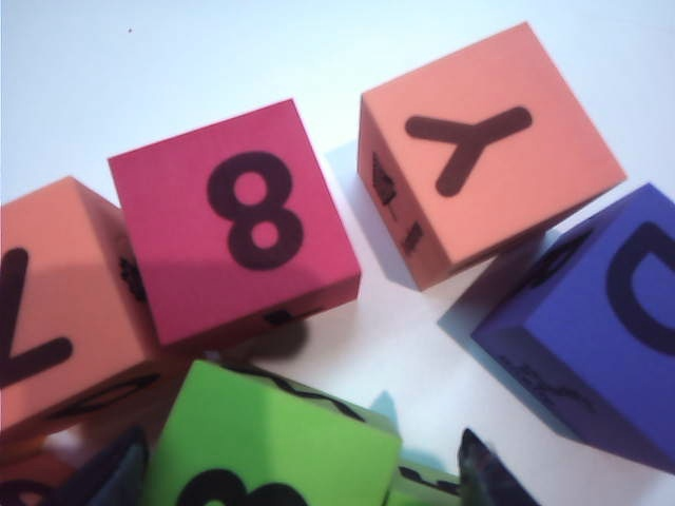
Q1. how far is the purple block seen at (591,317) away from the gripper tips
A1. Roughly 72 mm.

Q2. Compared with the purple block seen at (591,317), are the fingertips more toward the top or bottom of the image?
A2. Bottom.

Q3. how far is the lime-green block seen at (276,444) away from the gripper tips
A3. Roughly 13 mm.

